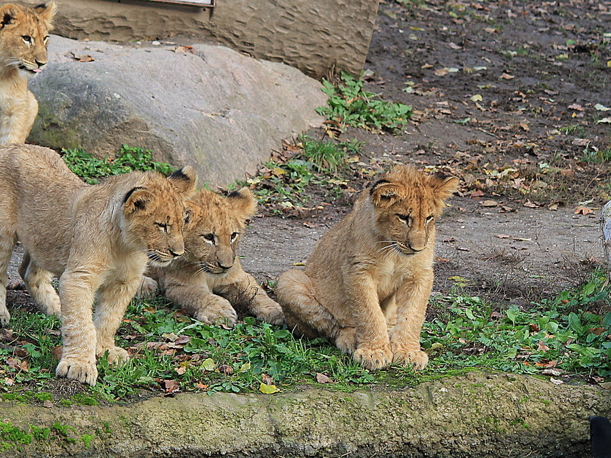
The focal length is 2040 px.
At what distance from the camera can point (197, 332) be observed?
1277cm

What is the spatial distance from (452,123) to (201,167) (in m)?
5.59

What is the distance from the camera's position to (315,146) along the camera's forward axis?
2122 cm

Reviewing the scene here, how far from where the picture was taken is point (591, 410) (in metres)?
11.2

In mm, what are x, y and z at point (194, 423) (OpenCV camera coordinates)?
(-564, 989, 10367)

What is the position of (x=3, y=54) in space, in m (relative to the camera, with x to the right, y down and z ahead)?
(-2.59, -1.50, 17.47)

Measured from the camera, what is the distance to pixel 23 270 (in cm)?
1355

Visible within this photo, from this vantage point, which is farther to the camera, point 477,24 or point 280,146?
point 477,24

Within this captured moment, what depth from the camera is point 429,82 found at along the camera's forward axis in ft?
86.1

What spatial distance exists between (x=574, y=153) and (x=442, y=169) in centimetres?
212

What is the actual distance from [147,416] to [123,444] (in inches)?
9.1

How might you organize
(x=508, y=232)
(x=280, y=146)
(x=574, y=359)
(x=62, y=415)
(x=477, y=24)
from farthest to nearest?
(x=477, y=24), (x=280, y=146), (x=508, y=232), (x=574, y=359), (x=62, y=415)

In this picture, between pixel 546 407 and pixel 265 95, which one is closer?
pixel 546 407

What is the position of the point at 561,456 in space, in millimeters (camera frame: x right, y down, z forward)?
(1386, 1234, 11122)

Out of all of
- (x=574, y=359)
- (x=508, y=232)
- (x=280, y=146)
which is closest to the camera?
(x=574, y=359)

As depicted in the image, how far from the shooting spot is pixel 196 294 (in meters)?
13.3

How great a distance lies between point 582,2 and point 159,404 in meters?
23.5

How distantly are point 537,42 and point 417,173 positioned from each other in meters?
17.7

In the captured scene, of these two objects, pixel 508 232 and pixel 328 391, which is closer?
pixel 328 391

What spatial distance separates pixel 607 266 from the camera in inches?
527

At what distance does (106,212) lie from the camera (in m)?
11.1

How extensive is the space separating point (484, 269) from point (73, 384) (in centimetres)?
562

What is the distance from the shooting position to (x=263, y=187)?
1962 centimetres
